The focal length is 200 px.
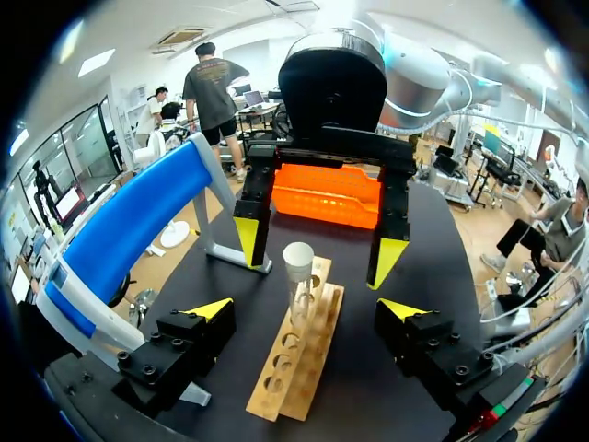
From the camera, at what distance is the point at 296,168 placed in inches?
21.58

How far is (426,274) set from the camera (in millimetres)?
354

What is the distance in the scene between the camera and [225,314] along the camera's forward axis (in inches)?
3.44

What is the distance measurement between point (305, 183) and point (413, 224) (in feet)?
1.086

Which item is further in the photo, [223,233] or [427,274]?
[223,233]

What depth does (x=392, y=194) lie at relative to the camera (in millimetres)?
129

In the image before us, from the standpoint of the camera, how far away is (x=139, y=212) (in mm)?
152

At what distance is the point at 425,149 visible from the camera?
3062 millimetres

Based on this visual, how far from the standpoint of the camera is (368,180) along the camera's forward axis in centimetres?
50.4

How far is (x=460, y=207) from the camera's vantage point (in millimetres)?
1731

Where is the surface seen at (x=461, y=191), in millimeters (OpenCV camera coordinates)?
(1769, -442, 1627)

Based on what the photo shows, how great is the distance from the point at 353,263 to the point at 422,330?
1.109ft

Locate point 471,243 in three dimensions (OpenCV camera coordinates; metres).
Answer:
(1.604, 0.124, 1.349)

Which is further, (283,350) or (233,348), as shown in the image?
(233,348)

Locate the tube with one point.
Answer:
(297, 276)

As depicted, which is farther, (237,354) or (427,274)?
(427,274)

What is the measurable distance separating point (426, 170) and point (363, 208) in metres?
2.175

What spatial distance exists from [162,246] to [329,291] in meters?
1.819
